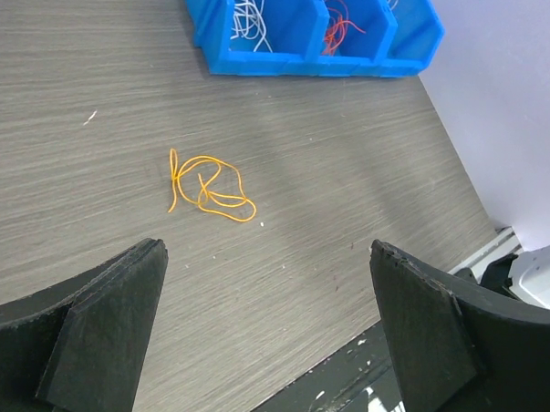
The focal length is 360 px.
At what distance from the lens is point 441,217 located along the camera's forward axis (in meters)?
0.659

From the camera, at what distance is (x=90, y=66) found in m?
0.423

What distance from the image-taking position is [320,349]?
0.455m

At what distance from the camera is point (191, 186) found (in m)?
0.439

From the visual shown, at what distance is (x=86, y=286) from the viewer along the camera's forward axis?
9.3cm

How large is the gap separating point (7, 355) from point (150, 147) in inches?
15.53

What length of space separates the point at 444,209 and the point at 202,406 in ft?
1.760

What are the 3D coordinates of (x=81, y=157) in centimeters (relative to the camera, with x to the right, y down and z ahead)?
(-21.1, -5.3, 38.7)

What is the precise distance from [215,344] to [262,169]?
0.760ft

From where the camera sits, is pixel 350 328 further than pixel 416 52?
No

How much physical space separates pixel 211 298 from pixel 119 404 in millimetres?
309

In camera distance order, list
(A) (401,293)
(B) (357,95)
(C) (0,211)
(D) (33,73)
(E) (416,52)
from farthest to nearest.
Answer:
(E) (416,52), (B) (357,95), (D) (33,73), (C) (0,211), (A) (401,293)

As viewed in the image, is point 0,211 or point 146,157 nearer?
point 0,211

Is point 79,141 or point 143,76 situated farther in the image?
point 143,76

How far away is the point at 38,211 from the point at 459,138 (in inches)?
31.22

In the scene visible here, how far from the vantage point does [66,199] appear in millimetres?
367

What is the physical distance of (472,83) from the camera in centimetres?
74.0

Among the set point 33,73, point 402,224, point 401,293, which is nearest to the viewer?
point 401,293

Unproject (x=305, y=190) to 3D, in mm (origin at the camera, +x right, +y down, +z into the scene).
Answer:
(44, -23, 523)

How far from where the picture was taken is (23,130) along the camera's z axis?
1.204 ft

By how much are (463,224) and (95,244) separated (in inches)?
25.04

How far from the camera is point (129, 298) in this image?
4.40 inches

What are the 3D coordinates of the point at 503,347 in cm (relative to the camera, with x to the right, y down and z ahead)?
(4.2, 2.6, 6.5)
